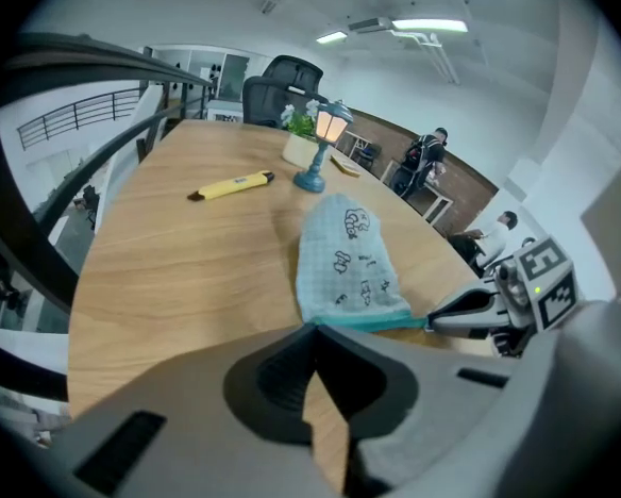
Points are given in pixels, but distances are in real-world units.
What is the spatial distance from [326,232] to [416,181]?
2.373 meters

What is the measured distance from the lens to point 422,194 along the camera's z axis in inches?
103.98

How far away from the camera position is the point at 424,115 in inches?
87.99

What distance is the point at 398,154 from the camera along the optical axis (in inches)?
118.51

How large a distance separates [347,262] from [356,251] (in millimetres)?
18

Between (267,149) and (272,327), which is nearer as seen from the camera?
(272,327)

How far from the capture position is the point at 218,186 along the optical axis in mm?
227

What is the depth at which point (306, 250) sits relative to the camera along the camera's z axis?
7.60 inches

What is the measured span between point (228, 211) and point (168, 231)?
8.5 cm

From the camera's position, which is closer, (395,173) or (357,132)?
(395,173)

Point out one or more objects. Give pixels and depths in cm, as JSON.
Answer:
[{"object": "pouch", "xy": [345, 254], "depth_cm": 18.4}]

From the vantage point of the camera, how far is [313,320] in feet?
0.487

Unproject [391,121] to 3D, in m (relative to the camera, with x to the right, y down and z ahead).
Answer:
(1.885, -2.976, 2.869)

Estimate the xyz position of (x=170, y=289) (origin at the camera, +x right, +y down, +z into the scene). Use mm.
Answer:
(-133, 40, 123)

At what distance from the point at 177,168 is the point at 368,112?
4932 millimetres

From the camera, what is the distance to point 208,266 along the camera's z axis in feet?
0.504

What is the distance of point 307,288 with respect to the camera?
170mm

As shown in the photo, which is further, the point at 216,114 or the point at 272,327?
the point at 216,114
